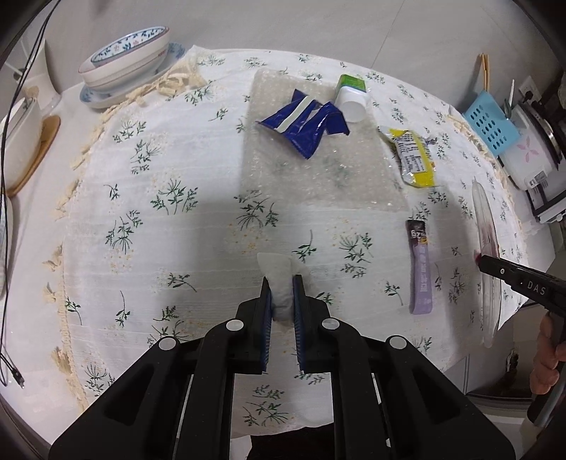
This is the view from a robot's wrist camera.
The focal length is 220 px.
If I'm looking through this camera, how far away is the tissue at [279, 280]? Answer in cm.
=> About 12.3 centimetres
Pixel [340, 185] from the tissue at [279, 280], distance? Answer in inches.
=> About 5.3 inches
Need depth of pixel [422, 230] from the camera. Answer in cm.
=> About 20.9 centimetres
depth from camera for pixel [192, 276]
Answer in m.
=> About 0.163 metres
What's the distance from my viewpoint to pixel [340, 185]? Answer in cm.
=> About 21.5 centimetres
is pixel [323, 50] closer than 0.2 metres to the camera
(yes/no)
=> No
